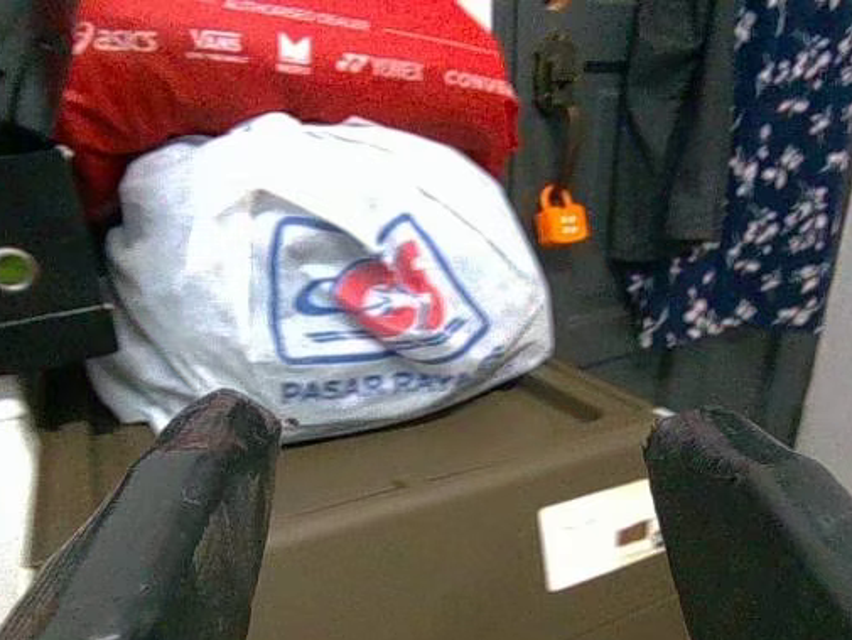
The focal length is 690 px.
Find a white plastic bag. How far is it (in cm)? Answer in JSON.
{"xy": [339, 274], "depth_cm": 43.4}
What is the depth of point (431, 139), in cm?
53.1
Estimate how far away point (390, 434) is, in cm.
46.3
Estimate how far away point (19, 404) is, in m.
0.41
